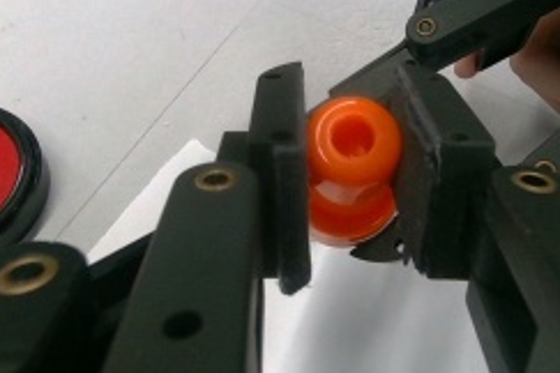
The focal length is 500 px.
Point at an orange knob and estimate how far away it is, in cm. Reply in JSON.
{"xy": [351, 127], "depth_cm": 10.1}
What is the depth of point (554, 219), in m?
0.07
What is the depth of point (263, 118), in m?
0.09
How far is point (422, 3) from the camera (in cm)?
14.2
